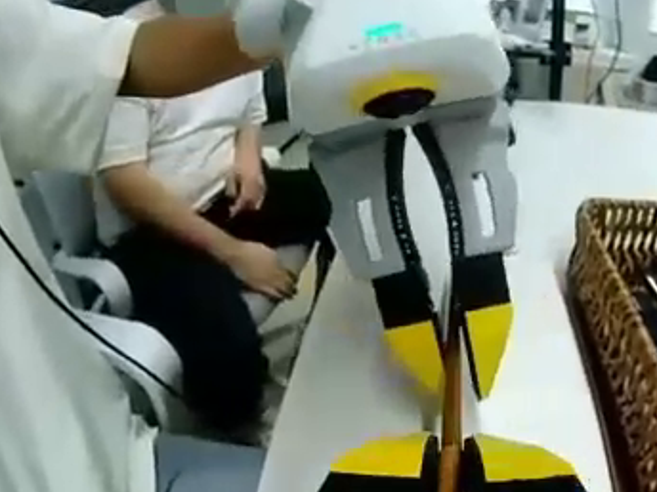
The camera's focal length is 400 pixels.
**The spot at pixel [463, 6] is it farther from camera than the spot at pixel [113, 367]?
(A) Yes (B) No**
B

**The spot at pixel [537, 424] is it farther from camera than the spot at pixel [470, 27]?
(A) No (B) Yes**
B

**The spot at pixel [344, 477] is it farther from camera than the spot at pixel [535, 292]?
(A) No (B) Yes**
A

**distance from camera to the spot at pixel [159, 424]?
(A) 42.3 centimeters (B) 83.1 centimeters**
A

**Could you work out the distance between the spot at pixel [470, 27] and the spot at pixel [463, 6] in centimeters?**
0.8 centimeters

